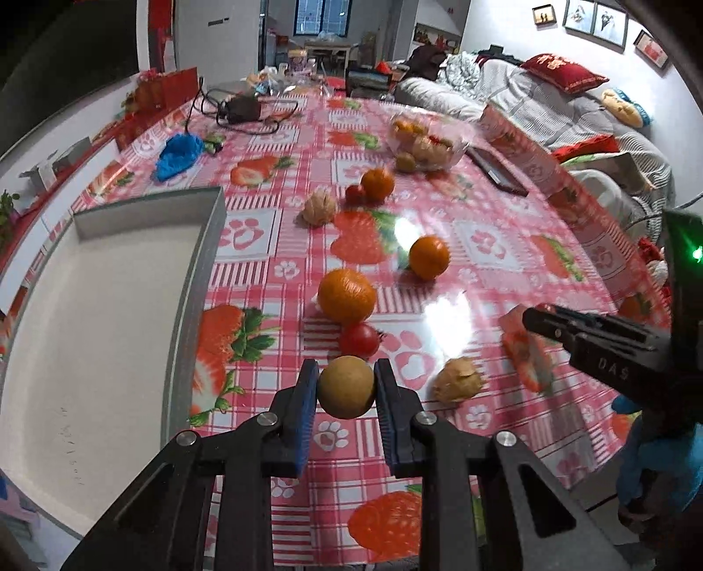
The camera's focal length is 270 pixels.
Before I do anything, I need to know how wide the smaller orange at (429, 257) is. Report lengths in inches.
1.3 inches.

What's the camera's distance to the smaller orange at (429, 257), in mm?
197 millimetres.

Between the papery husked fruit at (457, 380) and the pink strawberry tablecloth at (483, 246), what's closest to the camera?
The papery husked fruit.

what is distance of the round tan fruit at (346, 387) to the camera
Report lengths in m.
0.102 metres.

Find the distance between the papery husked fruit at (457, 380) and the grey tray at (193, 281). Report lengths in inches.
6.8 inches.

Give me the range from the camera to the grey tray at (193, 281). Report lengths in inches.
6.0 inches.

